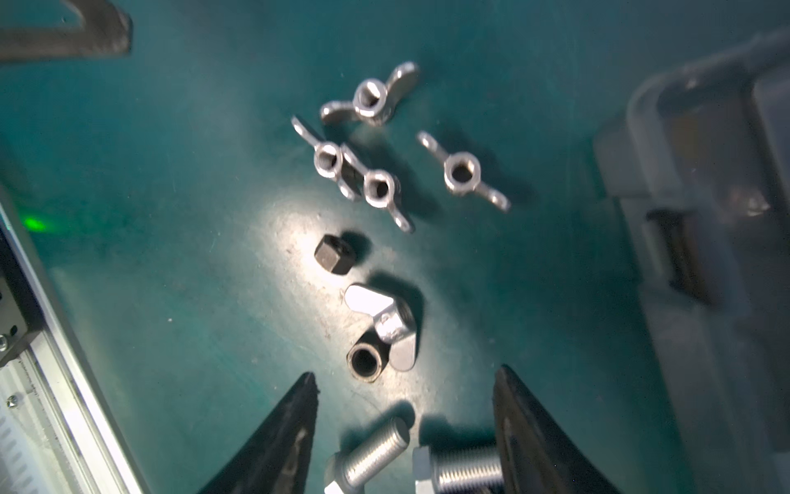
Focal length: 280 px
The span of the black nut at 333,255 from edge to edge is 2.2 cm.
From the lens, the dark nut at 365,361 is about 15.9 cm away.
